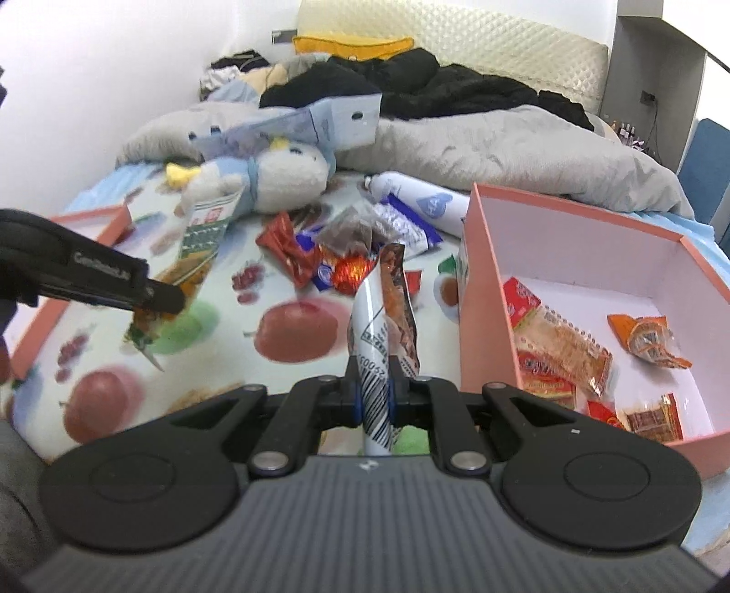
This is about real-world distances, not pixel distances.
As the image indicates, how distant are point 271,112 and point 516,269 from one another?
620 mm

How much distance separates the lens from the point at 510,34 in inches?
53.23

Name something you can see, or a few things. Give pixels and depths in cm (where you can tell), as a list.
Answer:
- white spray bottle (420, 200): 46.6 cm
- grey blanket (479, 136): 63.4 cm
- white shrimp snack packet (381, 329): 12.2 cm
- pink box (483, 310)

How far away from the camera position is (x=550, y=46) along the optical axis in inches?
52.28

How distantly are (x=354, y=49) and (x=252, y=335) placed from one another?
1703 millimetres

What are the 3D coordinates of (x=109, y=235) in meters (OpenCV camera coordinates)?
(-0.405, -0.073, 0.408)

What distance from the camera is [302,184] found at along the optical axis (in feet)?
1.479

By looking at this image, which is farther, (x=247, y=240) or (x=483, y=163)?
(x=483, y=163)

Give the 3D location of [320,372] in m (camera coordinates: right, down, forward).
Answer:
(-0.045, 0.080, 0.292)

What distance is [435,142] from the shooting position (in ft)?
1.927

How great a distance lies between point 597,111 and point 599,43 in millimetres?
439

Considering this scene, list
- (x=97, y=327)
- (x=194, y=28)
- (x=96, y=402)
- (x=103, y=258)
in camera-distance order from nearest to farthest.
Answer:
(x=103, y=258) < (x=96, y=402) < (x=97, y=327) < (x=194, y=28)

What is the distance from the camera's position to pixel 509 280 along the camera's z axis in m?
0.369

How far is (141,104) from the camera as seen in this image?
1107 millimetres

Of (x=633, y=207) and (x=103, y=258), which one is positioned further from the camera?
(x=633, y=207)

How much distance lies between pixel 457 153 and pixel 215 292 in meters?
0.481

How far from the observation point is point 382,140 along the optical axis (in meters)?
0.574

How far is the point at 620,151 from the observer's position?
1.895 feet
